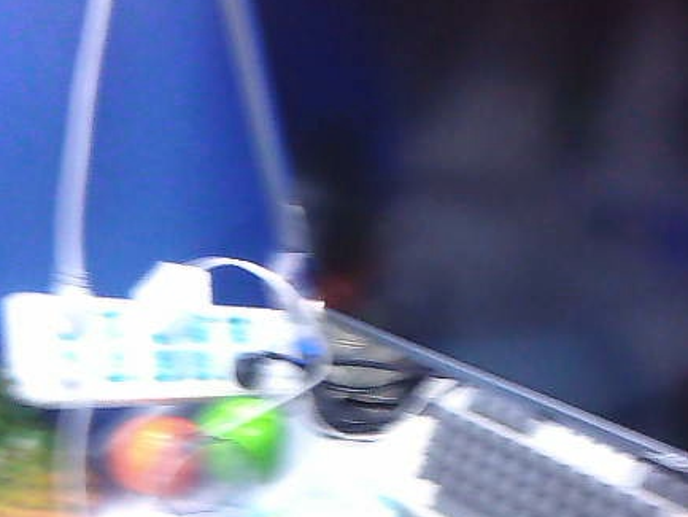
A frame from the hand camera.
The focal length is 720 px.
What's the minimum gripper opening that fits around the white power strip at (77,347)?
9.6 centimetres

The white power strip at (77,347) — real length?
27.7 centimetres

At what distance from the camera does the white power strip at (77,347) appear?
63.9 centimetres

